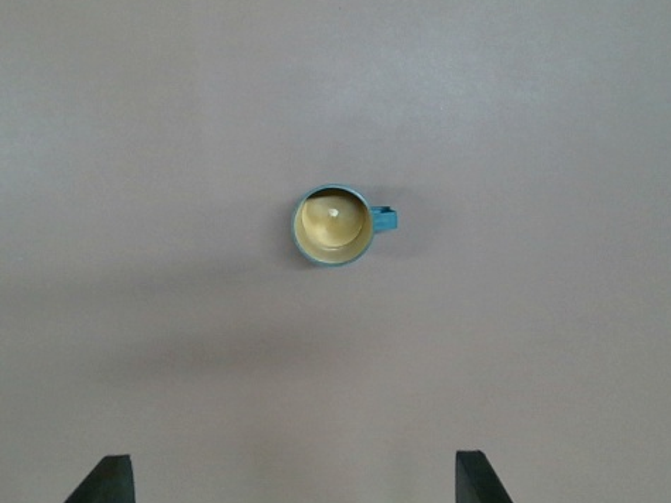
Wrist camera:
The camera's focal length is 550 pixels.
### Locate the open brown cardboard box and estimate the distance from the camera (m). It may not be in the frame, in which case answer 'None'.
None

### Estimate how far from the lens the cup is. Use a full sentence. It may not be in the frame, in which case answer 'None'.
From the viewpoint of this photo, the cup is 0.617 metres away.

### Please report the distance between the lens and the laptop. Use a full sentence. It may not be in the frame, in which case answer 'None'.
None

### how far apart the surface at [521, 27] and the surface at [305, 270]
Use a full sentence.
The surface at [305, 270] lies at a distance from the surface at [521, 27] of about 0.359 metres.

